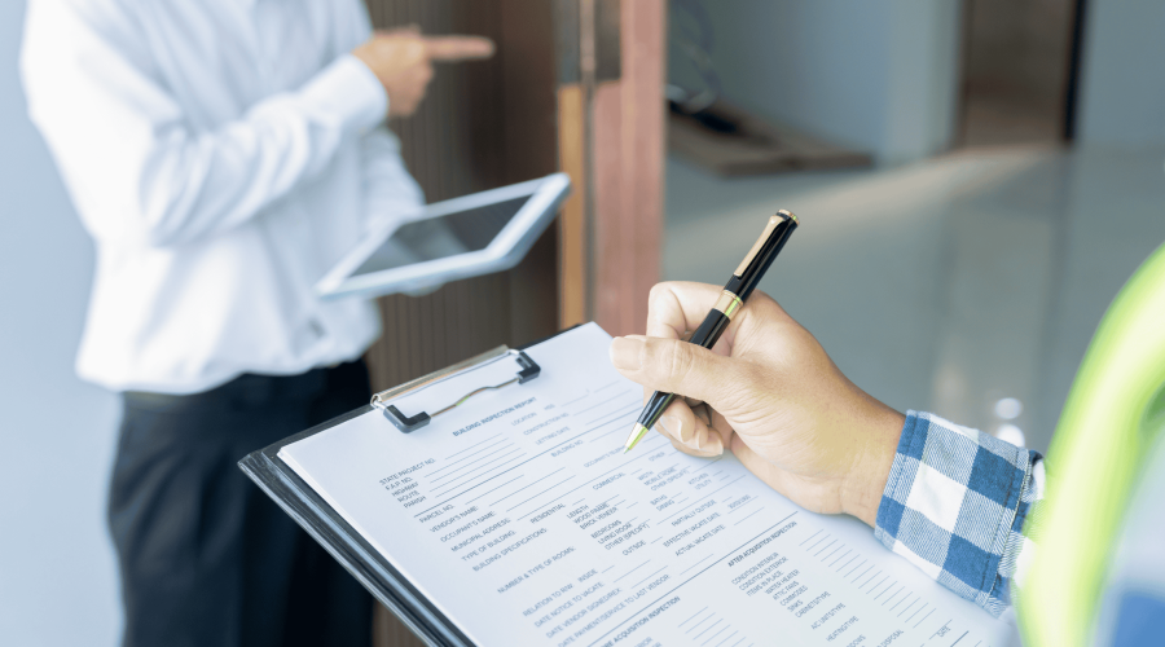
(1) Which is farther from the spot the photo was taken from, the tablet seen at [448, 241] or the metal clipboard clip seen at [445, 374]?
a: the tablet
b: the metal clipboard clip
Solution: a
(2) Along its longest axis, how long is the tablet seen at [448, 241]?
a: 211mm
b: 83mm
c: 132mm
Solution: a
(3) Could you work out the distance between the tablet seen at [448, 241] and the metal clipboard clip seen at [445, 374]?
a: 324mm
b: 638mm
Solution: a
